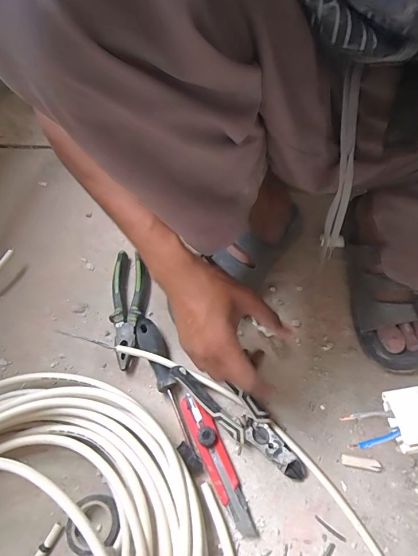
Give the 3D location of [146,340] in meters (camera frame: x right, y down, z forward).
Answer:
(-0.085, 0.085, 0.484)

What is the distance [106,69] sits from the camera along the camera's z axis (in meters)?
0.15

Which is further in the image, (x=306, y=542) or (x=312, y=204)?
(x=312, y=204)

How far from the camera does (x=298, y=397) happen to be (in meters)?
0.46

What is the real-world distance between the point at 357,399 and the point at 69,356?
1.295 ft

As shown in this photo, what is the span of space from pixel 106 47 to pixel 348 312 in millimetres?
467

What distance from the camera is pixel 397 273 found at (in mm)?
423

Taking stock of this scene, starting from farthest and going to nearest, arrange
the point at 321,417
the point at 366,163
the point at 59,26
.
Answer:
the point at 321,417 → the point at 366,163 → the point at 59,26

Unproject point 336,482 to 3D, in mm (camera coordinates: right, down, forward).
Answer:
(145, 232, 402)

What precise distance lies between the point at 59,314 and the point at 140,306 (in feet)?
0.42

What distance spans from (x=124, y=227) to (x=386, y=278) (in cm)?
32.9

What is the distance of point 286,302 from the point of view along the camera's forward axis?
0.52m

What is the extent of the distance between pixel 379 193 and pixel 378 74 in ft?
0.59

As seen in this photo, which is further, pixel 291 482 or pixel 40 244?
pixel 40 244

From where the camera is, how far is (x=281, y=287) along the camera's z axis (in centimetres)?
53.4

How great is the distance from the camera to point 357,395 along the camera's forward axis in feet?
1.47

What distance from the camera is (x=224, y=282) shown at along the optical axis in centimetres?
35.3

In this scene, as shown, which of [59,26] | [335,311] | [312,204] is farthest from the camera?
[312,204]

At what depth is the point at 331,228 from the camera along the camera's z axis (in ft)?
1.29

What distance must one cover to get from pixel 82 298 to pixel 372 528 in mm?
476

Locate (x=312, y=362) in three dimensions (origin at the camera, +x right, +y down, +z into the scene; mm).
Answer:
(140, 114, 476)

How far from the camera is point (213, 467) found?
0.41 meters
